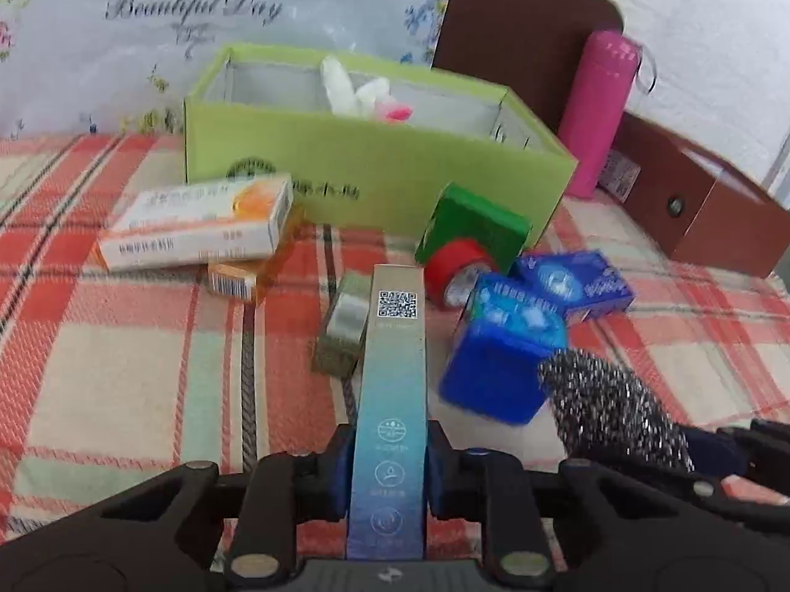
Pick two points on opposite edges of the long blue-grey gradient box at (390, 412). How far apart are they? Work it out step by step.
True size ≈ 2.2 cm
Endpoints: (356, 412), (427, 414)
Apparent size = sqrt((427 - 356)^2 + (414 - 412)^2) = 71 px
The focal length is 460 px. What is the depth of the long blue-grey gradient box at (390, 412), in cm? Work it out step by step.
Distance = focal length * true size / apparent size = 460 * 2.2 / 71 = 14.3 cm
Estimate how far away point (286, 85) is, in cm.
38.3
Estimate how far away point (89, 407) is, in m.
0.185
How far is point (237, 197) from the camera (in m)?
0.255
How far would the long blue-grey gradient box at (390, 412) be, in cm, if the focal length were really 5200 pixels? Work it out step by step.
Distance = focal length * true size / apparent size = 5200 * 2.2 / 71 = 161.1 cm
